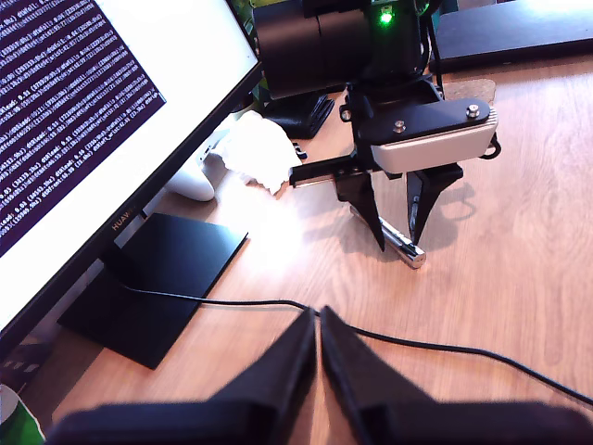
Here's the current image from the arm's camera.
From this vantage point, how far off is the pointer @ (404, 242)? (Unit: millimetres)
403
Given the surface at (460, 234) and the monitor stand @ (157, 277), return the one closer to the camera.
surface at (460, 234)
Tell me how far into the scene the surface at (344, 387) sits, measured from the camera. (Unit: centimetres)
8.7
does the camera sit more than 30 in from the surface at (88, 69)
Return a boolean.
false
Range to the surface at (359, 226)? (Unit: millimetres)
461
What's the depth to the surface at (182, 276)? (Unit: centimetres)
49.2
